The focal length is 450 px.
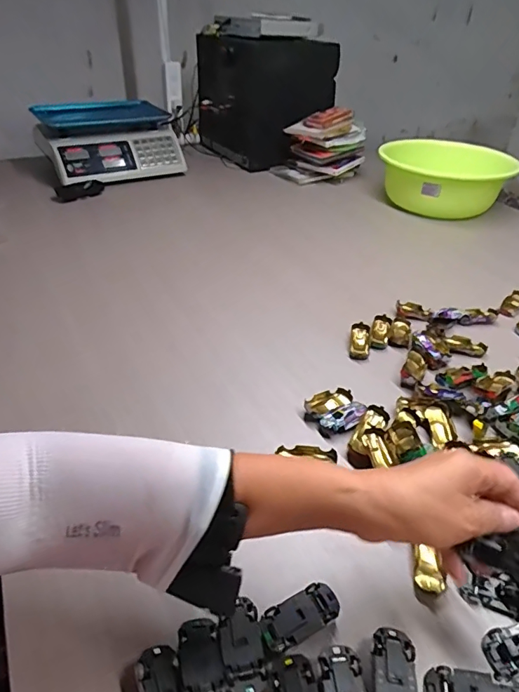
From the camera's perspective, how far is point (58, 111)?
128.2 cm

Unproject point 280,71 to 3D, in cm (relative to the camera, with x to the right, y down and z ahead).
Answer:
(5.3, -70.7, 117.2)

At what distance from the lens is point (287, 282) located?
4.692 ft

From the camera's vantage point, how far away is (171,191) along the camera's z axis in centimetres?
129.2

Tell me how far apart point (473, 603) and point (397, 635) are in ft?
0.271

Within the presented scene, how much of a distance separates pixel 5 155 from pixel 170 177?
0.552 metres

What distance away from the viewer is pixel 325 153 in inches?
47.46

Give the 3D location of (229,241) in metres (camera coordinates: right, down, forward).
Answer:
(-0.089, -0.314, 1.360)

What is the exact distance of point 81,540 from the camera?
0.291m

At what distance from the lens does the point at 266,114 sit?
1.223 m

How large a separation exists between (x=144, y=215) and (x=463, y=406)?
0.985 metres

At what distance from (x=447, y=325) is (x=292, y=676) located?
53.1cm

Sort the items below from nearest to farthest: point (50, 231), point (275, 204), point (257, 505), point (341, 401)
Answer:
point (257, 505) → point (341, 401) → point (50, 231) → point (275, 204)

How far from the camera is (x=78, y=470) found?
0.292 metres

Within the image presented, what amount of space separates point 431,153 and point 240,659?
43.48 inches

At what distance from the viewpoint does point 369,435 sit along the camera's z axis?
489 mm

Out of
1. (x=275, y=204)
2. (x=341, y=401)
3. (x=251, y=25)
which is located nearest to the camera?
(x=341, y=401)

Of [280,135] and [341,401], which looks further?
[280,135]

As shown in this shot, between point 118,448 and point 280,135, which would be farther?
point 280,135

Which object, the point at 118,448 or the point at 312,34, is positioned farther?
the point at 312,34

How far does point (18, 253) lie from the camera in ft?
3.174

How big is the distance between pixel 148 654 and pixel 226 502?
5.25 inches

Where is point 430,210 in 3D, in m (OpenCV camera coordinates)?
(0.401, -0.316, 1.064)
